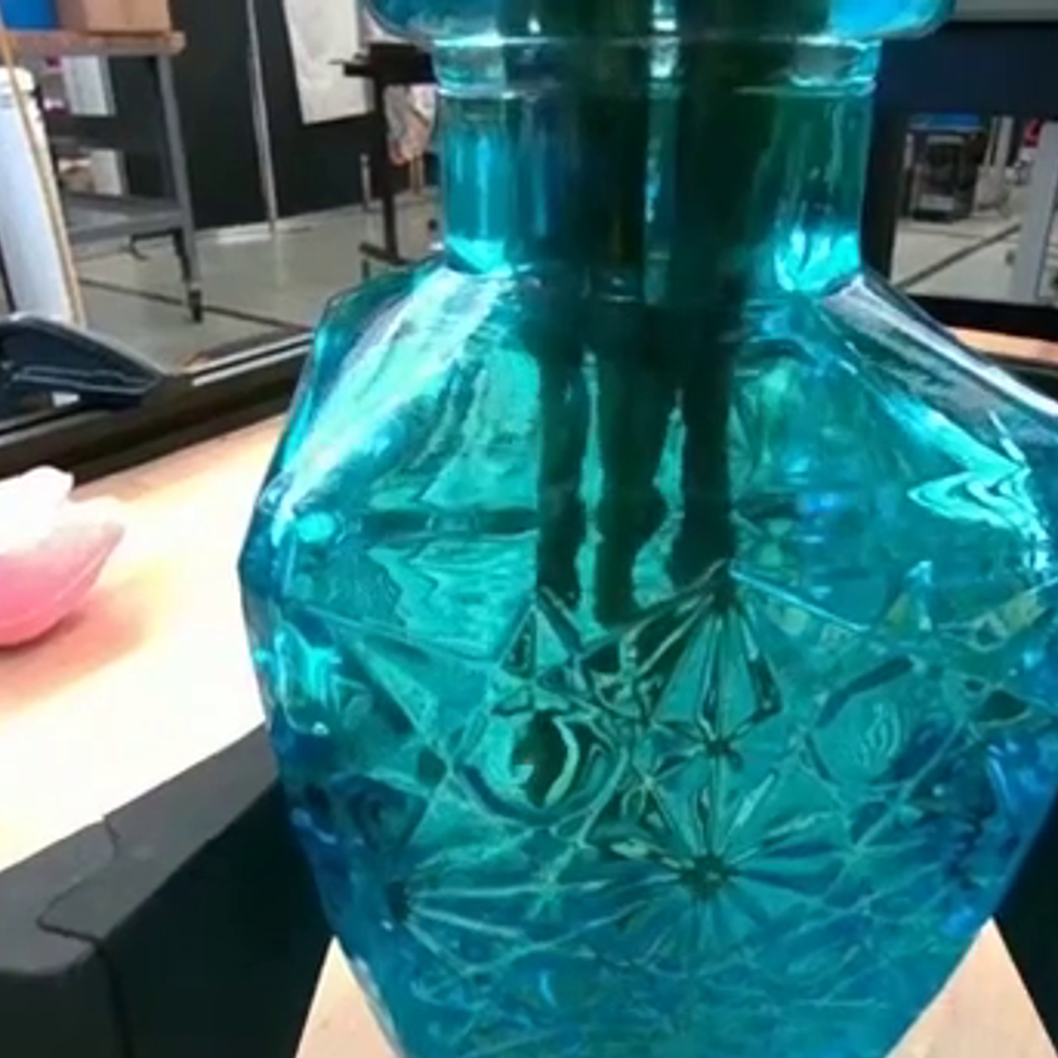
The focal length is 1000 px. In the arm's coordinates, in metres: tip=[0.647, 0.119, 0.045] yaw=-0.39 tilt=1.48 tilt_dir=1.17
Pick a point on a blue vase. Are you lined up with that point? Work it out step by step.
Blue vase: pixel (689, 587)
Going straight down, the gripper lands at: (637, 1055)
Gap right in the picture ≈ -0.002 m
Gap up in the picture ≈ -0.027 m (measured in the arm's xy plane; from this camera angle, the point appears above the landing spot)
Picture right, in the arm's axes = (cos(yaw), sin(yaw)) = (cos(-0.39), sin(-0.39)) = (0.925, -0.380)
Picture up, in the arm's axes = (-sin(yaw), cos(yaw)) = (0.380, 0.925)
Move = gap right * picture right + gap up * picture up = -0.002 * (0.925, -0.380) + (-0.027) * (0.380, 0.925) = (-0.012, -0.024) m
New position = tip + move = (0.647, 0.119) + (-0.012, -0.024) = (0.635, 0.095) m
Distance to move = sqrt((-0.012)^2 + (-0.024)^2) = 0.027 m
Lined up (within 0.02 m)? 0.027 >= 0.02, so no
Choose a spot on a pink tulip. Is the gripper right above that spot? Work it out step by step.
Pink tulip: pixel (13, 556)
Going straight down, the gripper lands at: (637, 1055)
Gap right in the picture ≈ -0.128 m
Gap up in the picture ≈ 0.102 m
Picture right, in the arm's axes = (cos(yaw), sin(yaw)) = (cos(-0.39), sin(-0.39)) = (0.925, -0.380)
Picture up, in the arm's axes = (-sin(yaw), cos(yaw)) = (0.380, 0.925)
Move = gap right * picture right + gap up * picture up = -0.128 * (0.925, -0.380) + 0.102 * (0.380, 0.925) = (-0.080, 0.143) m
New position = tip + move = (0.647, 0.119) + (-0.080, 0.143) = (0.567, 0.262) m
Distance to move = sqrt((-0.080)^2 + 0.143^2) = 0.164 m
Lined up (within 0.02 m)? 0.164 >= 0.02, so no
